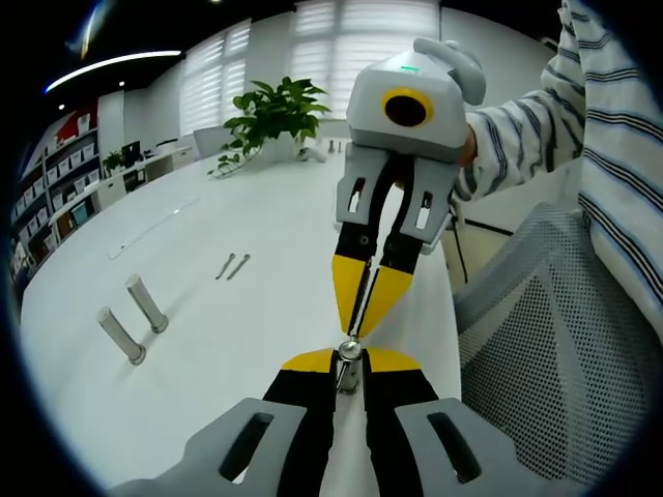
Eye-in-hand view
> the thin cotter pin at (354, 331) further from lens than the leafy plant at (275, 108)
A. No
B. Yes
A
